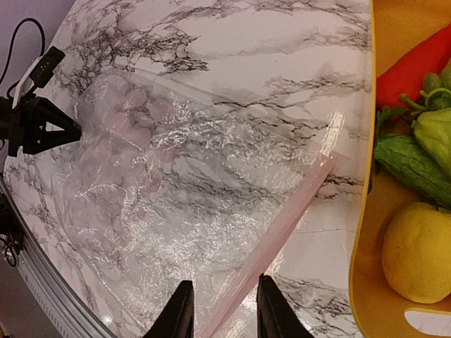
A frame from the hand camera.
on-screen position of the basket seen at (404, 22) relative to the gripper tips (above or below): above
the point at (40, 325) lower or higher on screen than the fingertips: lower
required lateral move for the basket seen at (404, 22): right
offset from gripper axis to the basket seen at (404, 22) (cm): 20.3 to the right and 15.2 up
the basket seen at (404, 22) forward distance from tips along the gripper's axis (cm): 16.7
